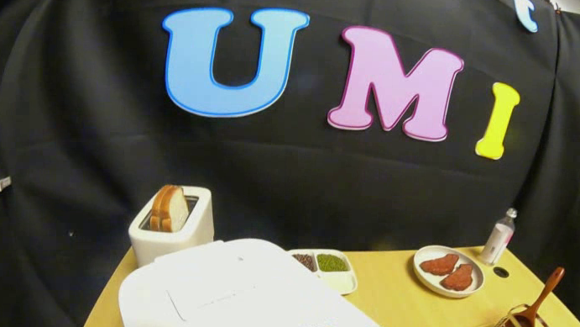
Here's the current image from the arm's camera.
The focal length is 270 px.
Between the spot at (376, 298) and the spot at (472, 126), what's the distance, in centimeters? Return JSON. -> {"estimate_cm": 61.4}
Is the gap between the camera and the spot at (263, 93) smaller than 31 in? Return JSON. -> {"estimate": true}
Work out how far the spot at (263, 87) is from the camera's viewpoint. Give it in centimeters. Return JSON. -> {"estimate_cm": 58.1}
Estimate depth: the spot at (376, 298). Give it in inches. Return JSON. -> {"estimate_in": 18.7}
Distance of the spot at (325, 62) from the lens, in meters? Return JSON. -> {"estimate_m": 0.581}
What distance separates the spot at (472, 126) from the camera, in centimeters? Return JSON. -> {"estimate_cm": 65.9}
